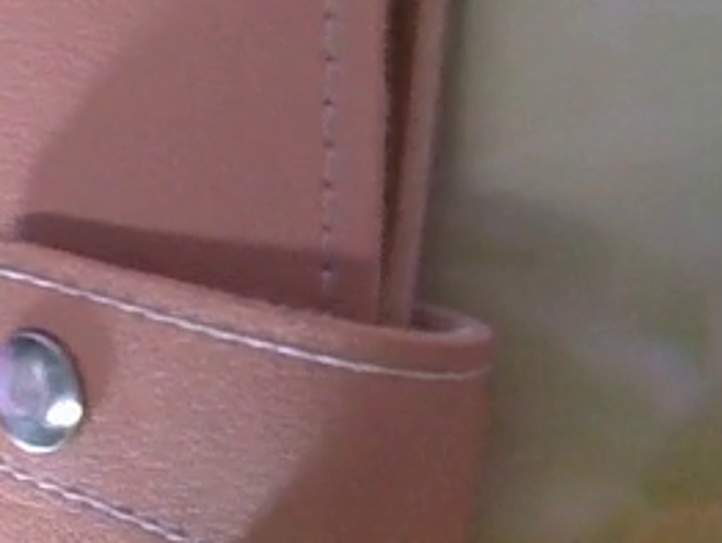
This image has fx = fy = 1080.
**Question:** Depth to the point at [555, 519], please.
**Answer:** Around 8.4cm.

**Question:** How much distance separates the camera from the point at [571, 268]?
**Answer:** Around 8.1cm.

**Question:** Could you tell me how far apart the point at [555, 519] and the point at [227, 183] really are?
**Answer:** Around 3.6cm.

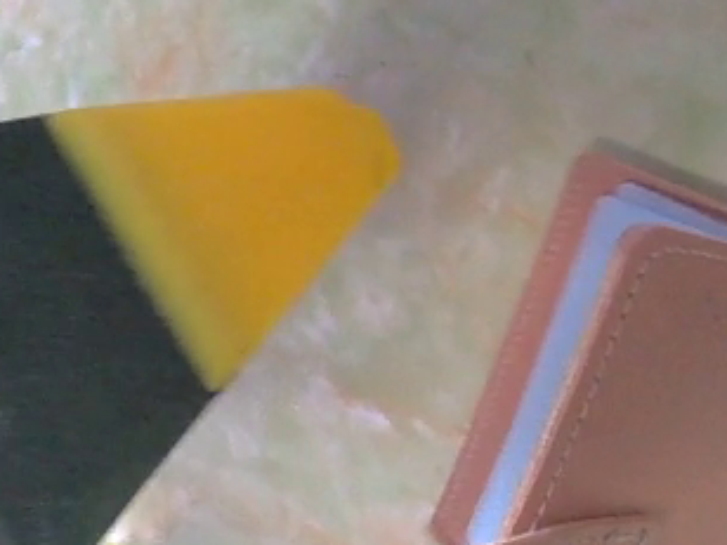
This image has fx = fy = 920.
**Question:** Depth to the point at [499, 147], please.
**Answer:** Around 23.3cm.

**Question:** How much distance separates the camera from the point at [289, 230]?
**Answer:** Around 11.0cm.

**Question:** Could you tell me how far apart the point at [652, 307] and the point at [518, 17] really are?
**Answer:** Around 13.1cm.

